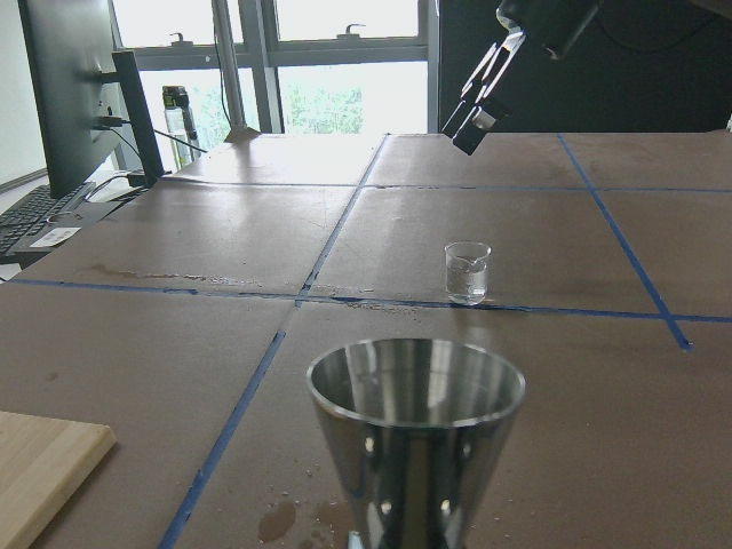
- What distance is pixel column 86, row 38 from the camera at? A rough figure will do.
- The scene depth at pixel column 86, row 38 is 0.98 m.
- please estimate depth for pixel column 56, row 273
A rough figure will do.
- The distance from the camera to pixel column 56, row 273 is 0.71 m.
- Find the depth of pixel column 645, row 214. A rough figure will do.
- Along the camera's viewing axis, pixel column 645, row 214 is 0.80 m out.
- Give me the range from the camera to pixel column 60, row 206. A rough figure will do.
- The z-distance from the camera to pixel column 60, row 206 is 1.19 m.
- Looking from the camera, how much further away is pixel column 699, row 348 than pixel column 89, row 487? A rough figure will do.
- Along the optical axis, pixel column 699, row 348 is offset behind pixel column 89, row 487 by 0.11 m.
- How distant is pixel column 56, row 273 from pixel column 86, row 38? A rough figure will do.
- The 3D distance between pixel column 86, row 38 and pixel column 56, row 273 comes to 0.52 m.
- From the camera, how far is pixel column 378, row 136? A rough figure will do.
- Seen from the camera, pixel column 378, row 136 lies at a depth of 1.30 m.
